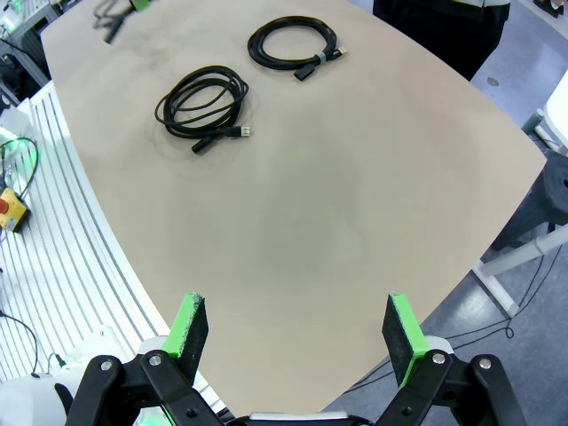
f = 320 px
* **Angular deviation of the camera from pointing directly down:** 21 deg
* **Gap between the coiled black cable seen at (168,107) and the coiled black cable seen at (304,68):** 0.046m
